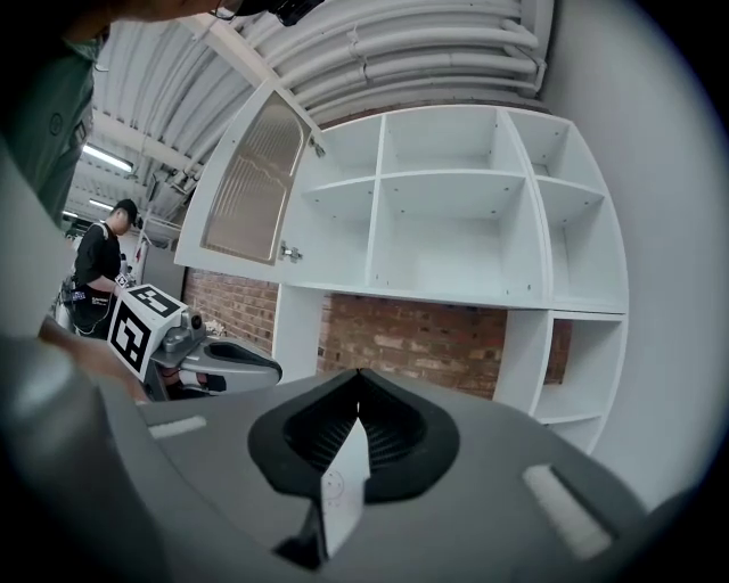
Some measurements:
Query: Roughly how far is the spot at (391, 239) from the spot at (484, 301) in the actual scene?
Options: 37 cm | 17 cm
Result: 37 cm
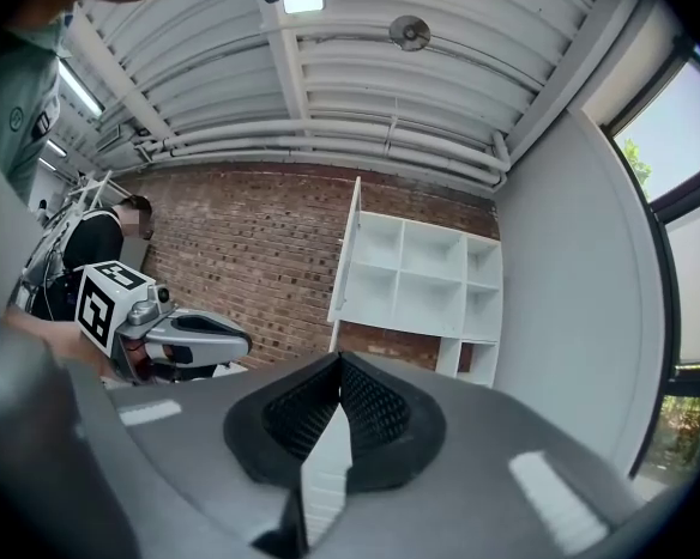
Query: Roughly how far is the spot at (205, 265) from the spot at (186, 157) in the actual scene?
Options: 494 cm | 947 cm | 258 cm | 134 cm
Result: 134 cm
